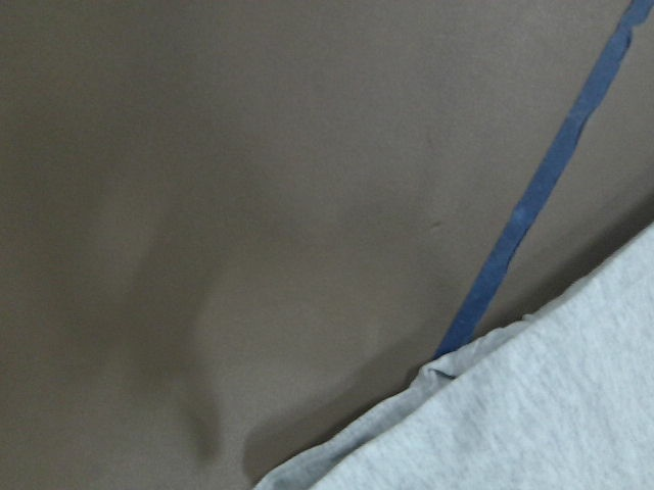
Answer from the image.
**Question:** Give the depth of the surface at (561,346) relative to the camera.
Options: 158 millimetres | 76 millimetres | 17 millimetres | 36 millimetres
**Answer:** 158 millimetres

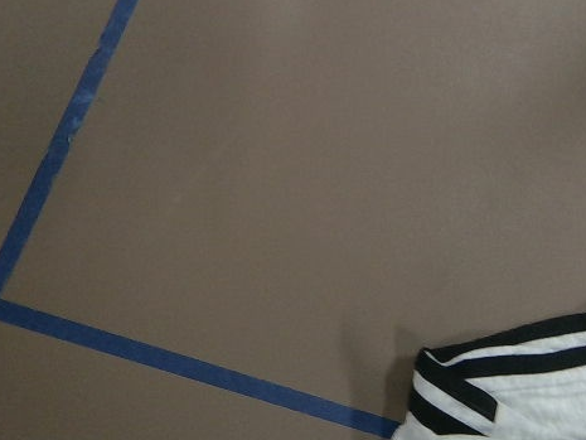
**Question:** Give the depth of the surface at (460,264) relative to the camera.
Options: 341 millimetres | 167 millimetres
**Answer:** 341 millimetres

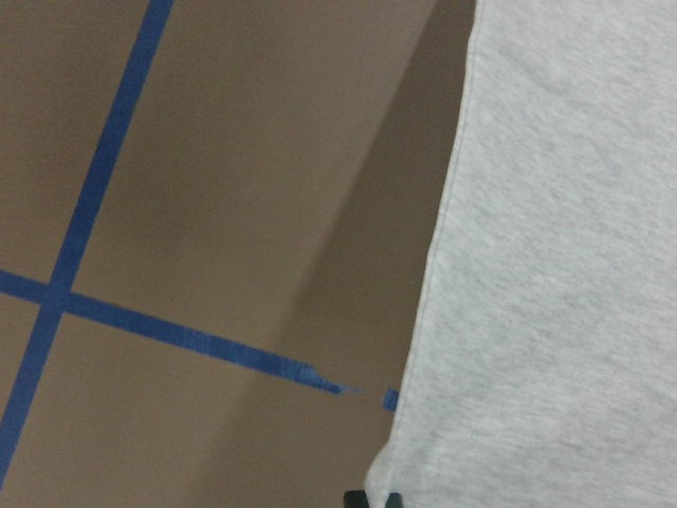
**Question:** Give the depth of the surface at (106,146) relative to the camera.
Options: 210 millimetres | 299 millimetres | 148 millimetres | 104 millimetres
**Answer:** 210 millimetres

